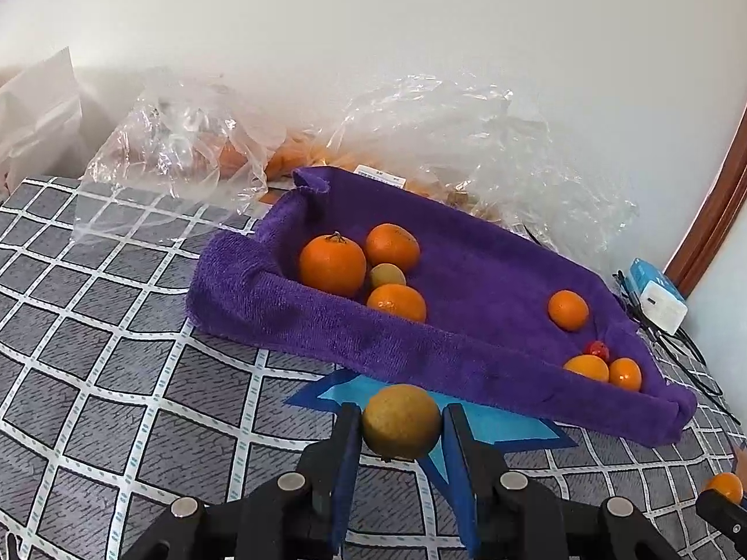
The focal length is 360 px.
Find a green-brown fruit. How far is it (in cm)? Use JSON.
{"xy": [401, 422], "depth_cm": 10.9}
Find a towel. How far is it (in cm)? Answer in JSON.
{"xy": [465, 292], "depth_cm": 28.8}
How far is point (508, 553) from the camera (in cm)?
6.2
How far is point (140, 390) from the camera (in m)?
0.127
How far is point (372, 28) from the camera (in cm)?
33.1
